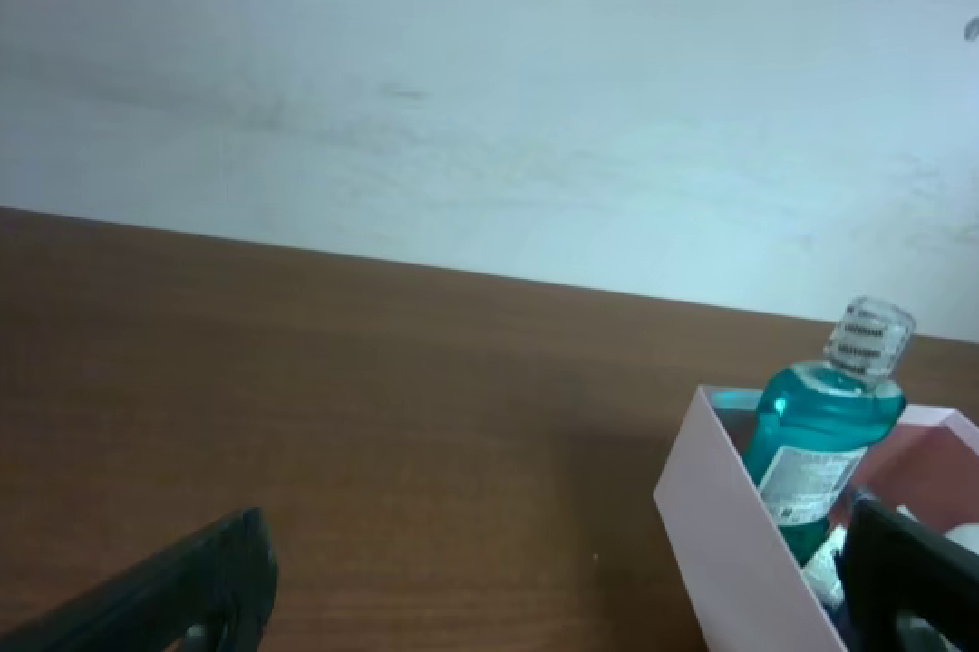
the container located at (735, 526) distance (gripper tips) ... 22.6 centimetres
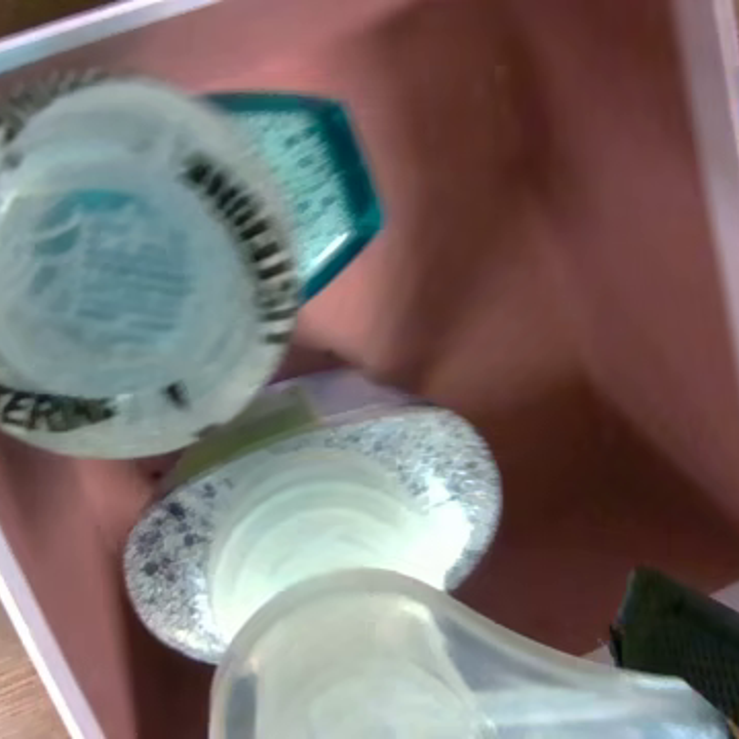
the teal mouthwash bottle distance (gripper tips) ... 6.2 centimetres
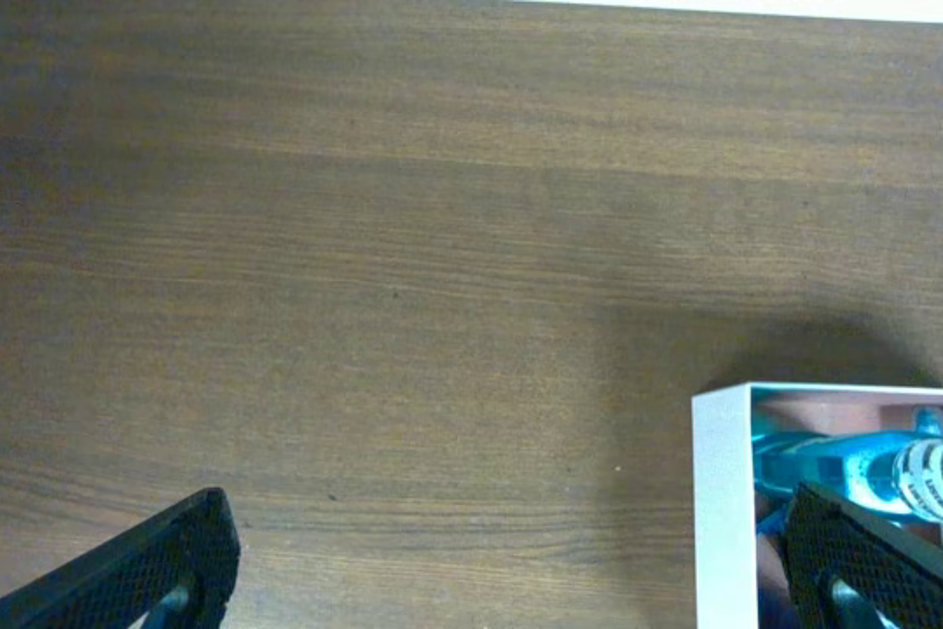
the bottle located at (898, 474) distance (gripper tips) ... 21.6 centimetres
